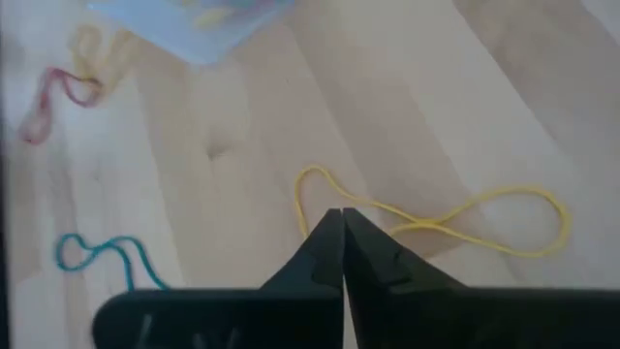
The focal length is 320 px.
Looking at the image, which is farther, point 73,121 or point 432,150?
point 73,121

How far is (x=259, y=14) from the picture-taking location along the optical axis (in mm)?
235

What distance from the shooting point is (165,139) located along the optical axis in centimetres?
24.5

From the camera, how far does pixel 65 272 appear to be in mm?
255

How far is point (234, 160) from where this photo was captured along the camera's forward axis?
21.7 centimetres

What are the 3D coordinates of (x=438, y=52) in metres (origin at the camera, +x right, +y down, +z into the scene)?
(0.075, -0.070, 0.181)

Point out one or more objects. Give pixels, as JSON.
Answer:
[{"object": "thin yellow rubber band", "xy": [455, 225]}]

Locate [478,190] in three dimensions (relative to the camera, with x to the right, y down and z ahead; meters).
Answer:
(0.087, 0.009, 0.160)

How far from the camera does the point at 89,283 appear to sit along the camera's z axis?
24.3 cm

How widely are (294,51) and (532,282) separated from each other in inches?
7.49

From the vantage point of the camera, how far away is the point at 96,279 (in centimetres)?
24.1

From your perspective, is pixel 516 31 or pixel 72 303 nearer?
pixel 516 31

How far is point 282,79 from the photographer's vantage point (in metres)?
0.216

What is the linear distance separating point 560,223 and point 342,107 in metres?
0.126

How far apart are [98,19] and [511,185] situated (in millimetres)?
380

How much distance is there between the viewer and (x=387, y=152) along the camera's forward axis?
180 mm

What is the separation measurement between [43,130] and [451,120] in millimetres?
364

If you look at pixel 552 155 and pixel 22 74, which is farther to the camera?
pixel 22 74
